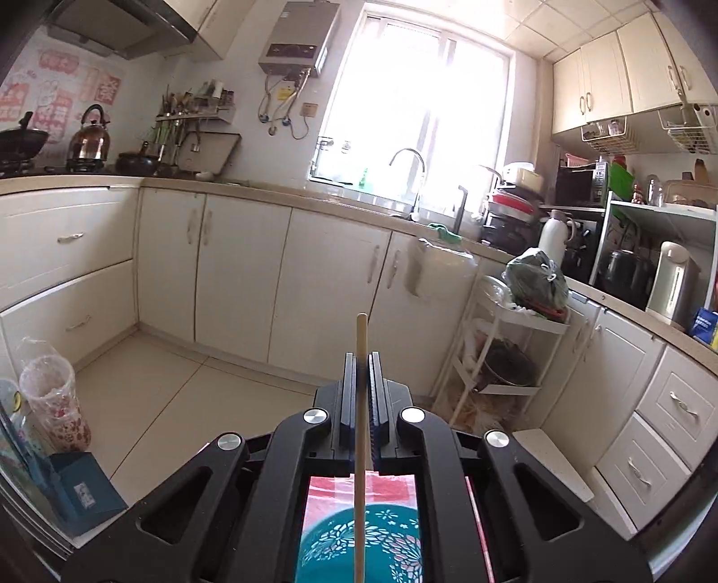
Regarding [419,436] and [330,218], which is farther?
[330,218]

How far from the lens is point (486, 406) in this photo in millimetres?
917

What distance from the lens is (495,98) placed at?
52.12 inches

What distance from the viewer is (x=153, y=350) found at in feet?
3.368

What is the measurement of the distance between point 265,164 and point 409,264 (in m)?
1.003

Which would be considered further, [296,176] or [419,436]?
[296,176]

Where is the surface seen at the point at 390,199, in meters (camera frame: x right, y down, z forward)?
(0.182, -0.504, 1.456)

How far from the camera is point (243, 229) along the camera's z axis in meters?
0.963

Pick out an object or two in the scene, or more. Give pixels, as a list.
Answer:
- white wire rack [510, 390]
- teal cut-out basket [334, 554]
- pale wooden chopstick [361, 448]
- plastic container [54, 403]

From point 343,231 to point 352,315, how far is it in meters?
0.321

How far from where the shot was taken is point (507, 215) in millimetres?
1191

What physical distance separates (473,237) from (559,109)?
112.2 centimetres

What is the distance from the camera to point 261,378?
113.9cm

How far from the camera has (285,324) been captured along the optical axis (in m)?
1.073

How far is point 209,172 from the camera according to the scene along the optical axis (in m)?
1.231

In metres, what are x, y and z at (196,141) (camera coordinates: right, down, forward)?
(-0.917, -0.853, 1.211)

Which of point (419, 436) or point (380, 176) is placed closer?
point (419, 436)

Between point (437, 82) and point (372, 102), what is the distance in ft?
1.505
